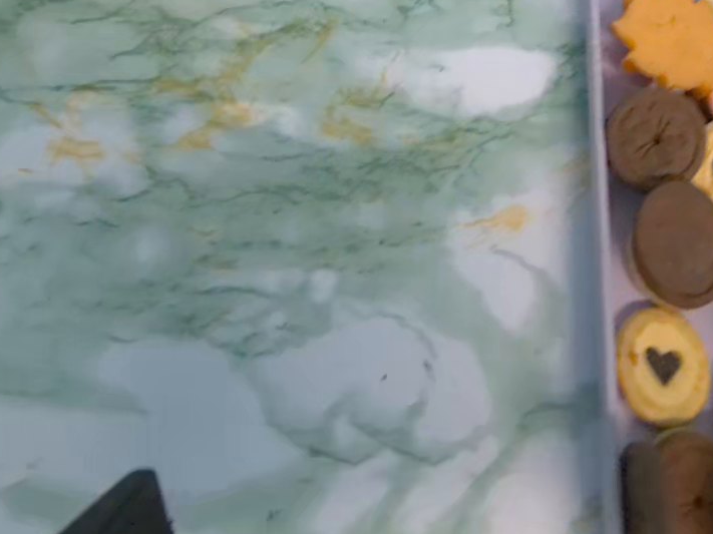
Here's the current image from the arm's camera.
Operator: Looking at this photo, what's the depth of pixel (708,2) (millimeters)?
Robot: 219mm
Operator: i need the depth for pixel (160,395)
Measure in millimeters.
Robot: 197mm
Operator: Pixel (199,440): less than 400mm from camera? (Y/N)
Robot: Y
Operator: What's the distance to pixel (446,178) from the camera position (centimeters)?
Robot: 21.5cm
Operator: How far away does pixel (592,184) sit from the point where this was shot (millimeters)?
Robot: 208mm
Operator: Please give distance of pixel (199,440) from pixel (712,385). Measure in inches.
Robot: 5.8in
